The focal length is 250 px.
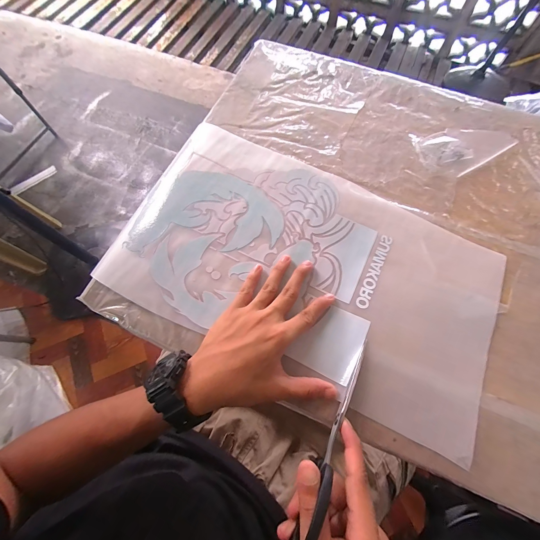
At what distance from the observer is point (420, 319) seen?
0.287m

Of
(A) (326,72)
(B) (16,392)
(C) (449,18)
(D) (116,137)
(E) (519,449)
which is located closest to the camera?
(E) (519,449)

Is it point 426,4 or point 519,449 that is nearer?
point 519,449

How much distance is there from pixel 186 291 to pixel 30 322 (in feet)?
3.988

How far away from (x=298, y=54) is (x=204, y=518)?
71.0 centimetres

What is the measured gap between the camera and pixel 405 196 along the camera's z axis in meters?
0.355

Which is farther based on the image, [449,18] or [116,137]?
[449,18]

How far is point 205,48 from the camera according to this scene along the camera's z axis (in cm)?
181.0

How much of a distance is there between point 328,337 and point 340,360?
2.7cm

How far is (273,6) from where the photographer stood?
194.4 cm

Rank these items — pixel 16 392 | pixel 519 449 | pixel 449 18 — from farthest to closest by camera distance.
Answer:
pixel 449 18 > pixel 16 392 > pixel 519 449

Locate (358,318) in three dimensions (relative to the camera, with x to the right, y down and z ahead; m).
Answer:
(0.101, 0.055, 0.287)

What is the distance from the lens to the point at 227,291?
301 millimetres

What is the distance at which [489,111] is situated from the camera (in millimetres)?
421

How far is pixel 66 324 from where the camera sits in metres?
1.082

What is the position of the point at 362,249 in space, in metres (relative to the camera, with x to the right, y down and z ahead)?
(0.118, -0.027, 0.323)

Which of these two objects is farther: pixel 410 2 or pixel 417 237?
pixel 410 2

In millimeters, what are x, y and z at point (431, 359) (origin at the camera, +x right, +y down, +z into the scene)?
(173, 95, 270)

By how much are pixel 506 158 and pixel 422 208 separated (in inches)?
6.53

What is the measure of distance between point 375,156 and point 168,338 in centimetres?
38.4

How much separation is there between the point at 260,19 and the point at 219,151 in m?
2.360

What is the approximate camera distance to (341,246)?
0.325 metres

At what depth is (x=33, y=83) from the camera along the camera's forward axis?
63.15 inches
